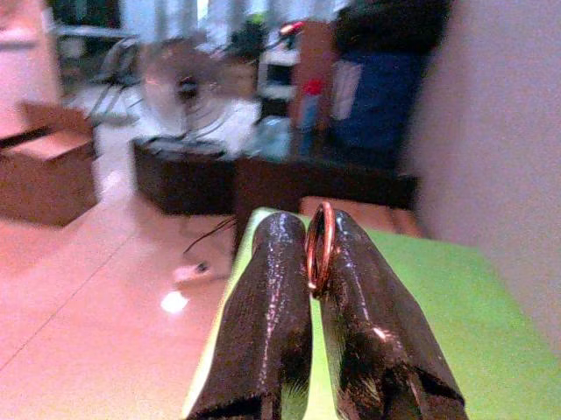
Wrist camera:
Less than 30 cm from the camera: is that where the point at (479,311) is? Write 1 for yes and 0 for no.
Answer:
0
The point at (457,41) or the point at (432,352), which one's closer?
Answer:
point at (432,352)
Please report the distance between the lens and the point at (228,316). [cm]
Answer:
6.4
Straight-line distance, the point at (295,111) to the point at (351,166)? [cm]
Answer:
40.9
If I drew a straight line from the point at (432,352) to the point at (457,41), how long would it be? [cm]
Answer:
97.3
